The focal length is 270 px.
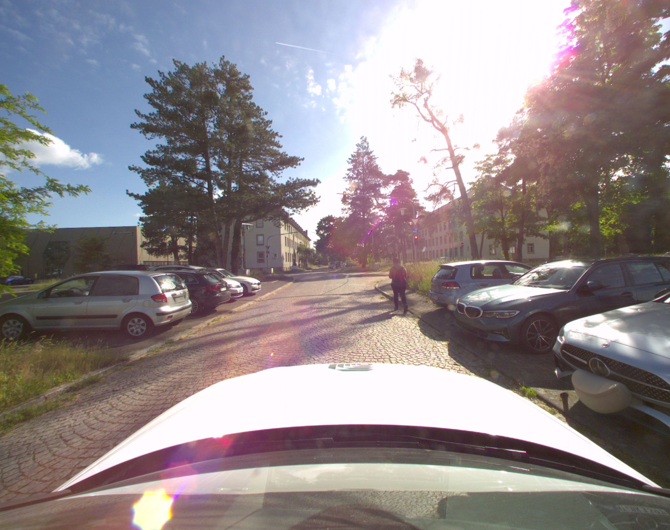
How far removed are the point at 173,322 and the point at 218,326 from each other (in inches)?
42.4

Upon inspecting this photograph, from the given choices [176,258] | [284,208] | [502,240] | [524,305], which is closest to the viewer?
[524,305]

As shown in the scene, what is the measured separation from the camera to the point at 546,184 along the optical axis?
9560 millimetres

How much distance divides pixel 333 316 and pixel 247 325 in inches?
93.9

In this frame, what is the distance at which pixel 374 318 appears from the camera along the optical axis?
24.0 feet

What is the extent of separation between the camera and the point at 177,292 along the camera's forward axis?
7.04 m

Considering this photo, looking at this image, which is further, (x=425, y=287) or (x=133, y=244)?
(x=133, y=244)

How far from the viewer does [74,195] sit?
8.42 m

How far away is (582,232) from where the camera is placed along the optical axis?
2066 centimetres

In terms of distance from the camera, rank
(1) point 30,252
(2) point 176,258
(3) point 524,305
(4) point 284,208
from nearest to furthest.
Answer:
1. (3) point 524,305
2. (1) point 30,252
3. (4) point 284,208
4. (2) point 176,258

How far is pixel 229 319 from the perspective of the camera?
330 inches

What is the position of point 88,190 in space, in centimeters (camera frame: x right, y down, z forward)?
(-762, -229, 869)

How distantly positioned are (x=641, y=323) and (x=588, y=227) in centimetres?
2541

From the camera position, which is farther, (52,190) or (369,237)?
(369,237)

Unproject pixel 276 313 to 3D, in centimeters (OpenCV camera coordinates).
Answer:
(-188, 155, 887)

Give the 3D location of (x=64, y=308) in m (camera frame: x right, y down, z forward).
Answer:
(-5.84, 0.91, 6.15)

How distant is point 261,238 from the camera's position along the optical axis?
55.6 metres

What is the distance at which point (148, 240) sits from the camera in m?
50.7

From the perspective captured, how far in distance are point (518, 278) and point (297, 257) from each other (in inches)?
2868

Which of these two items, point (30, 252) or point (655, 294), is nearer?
point (655, 294)

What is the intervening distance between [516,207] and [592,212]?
5.12 m

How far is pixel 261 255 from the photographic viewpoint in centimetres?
5828

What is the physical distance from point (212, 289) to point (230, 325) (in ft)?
7.02
